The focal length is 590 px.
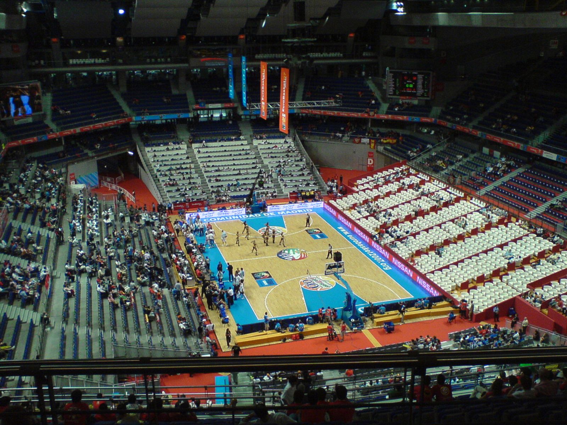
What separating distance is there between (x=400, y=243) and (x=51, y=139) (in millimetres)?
30655

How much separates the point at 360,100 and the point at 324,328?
111 ft

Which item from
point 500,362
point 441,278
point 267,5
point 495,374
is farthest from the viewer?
point 267,5

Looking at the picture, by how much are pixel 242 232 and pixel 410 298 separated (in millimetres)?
13911

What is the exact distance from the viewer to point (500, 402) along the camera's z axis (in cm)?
665

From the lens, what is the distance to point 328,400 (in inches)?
302

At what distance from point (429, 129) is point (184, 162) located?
2221cm

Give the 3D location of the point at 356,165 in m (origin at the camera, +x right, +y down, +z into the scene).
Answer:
(6.92, -4.44, 56.19)

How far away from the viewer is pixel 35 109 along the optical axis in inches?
1801

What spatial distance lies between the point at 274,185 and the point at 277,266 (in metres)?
16.2

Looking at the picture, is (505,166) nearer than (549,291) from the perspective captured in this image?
No

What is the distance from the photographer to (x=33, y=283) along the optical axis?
26.3 metres

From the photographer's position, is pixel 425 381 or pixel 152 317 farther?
pixel 152 317

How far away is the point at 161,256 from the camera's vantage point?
3419 cm

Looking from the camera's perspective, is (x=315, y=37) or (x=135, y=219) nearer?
(x=135, y=219)

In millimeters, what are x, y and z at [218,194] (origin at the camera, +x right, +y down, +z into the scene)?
(-5177, -1397, 47281)

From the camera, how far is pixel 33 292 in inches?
1003

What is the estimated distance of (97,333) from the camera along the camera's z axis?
2373 centimetres

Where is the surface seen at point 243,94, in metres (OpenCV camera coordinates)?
(-3.50, -10.34, 52.09)

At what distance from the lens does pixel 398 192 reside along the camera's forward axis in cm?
4488

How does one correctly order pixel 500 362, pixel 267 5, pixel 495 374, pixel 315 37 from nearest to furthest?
pixel 500 362 → pixel 495 374 → pixel 267 5 → pixel 315 37

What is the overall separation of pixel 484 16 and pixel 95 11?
30749 mm

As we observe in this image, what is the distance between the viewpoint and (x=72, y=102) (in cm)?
5253
